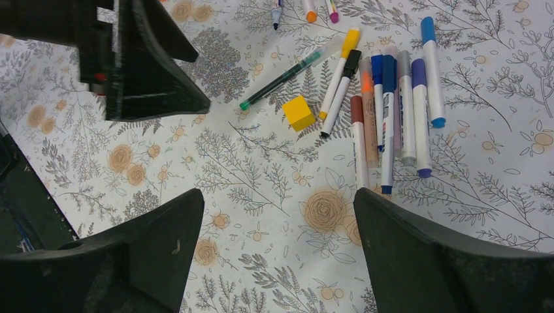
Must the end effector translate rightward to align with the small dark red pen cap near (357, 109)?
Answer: yes
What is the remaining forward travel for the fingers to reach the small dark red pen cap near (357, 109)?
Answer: 0.148 m more.
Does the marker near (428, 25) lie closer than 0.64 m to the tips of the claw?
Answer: yes
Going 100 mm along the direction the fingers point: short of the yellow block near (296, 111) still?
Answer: yes
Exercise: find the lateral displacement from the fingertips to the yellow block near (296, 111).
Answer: Best guess: 0.019 m right.
